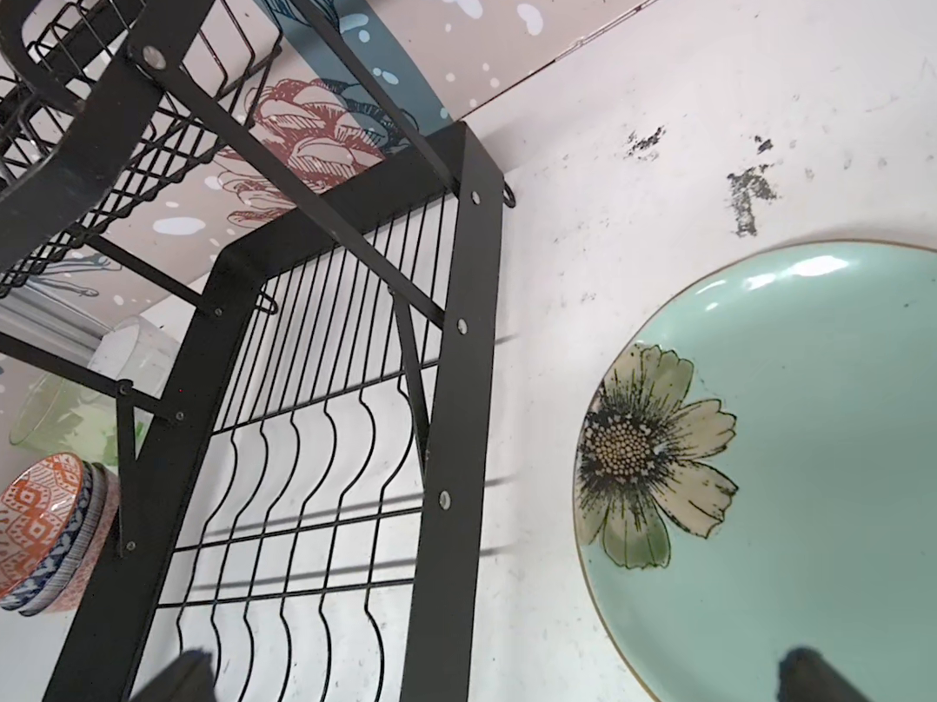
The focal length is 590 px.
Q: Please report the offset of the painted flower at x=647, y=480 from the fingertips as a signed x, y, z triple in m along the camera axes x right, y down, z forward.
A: 0.071, 0.009, 0.177
